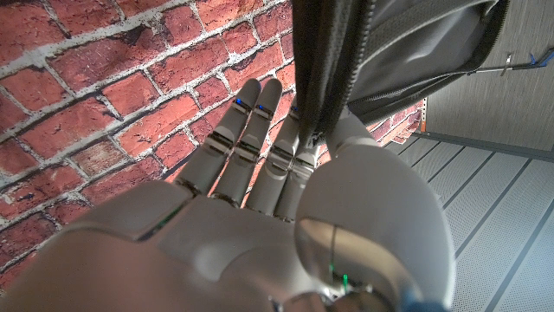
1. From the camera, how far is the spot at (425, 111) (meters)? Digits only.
2.064
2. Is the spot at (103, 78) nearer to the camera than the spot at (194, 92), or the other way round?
spot at (103, 78)
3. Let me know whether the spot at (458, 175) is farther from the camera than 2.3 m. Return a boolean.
false
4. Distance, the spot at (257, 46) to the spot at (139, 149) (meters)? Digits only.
0.385
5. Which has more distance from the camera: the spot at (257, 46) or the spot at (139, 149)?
spot at (257, 46)
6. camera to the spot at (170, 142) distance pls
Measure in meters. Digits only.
0.471
